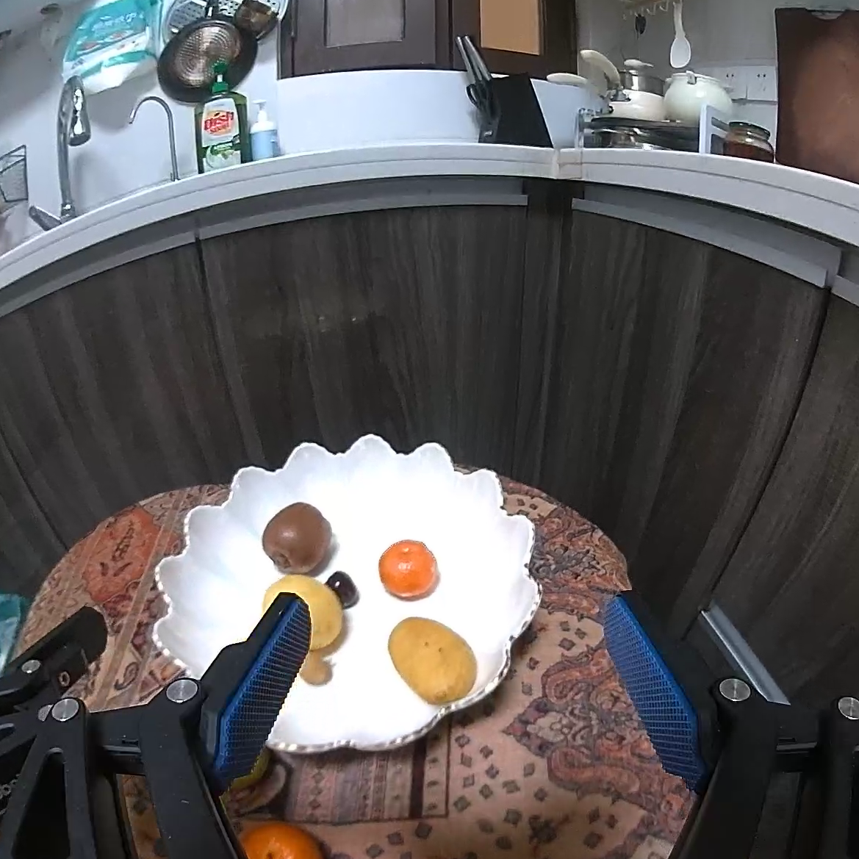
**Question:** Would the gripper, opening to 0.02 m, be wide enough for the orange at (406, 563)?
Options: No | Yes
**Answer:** No

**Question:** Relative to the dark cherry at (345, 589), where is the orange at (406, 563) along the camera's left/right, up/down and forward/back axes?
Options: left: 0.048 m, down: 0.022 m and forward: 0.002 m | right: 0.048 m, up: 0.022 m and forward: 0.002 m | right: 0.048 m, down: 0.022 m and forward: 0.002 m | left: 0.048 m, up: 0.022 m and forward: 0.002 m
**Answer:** right: 0.048 m, up: 0.022 m and forward: 0.002 m

